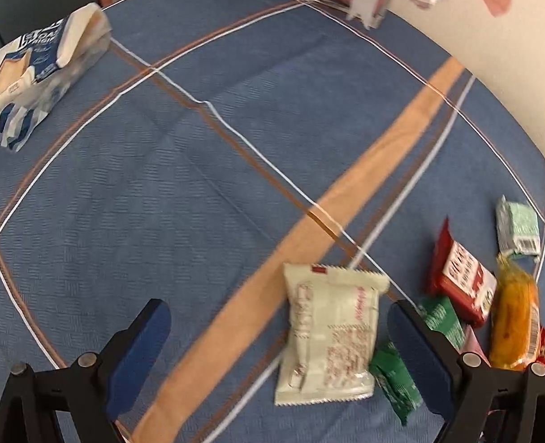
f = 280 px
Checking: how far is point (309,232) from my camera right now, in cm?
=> About 17.8 cm.
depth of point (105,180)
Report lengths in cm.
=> About 16.9 cm.
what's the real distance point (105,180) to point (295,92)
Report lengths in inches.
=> About 6.6 in.
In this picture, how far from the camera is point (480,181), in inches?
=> About 8.7 in.
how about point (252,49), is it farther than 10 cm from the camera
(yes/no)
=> Yes.
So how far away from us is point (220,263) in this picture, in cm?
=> About 16.4 cm.
